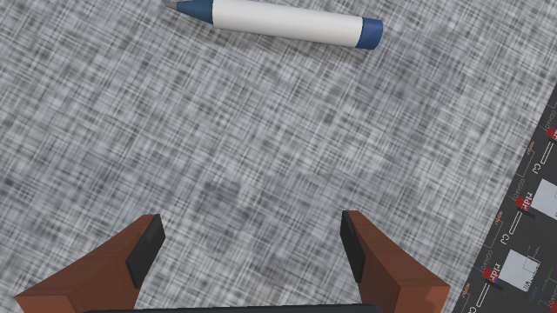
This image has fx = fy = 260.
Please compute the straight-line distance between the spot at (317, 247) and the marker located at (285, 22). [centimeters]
13.6 cm.
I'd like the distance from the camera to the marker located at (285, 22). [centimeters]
14.9 cm.
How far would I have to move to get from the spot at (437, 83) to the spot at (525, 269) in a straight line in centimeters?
98.4 cm.
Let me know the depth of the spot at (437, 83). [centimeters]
17.0 cm.
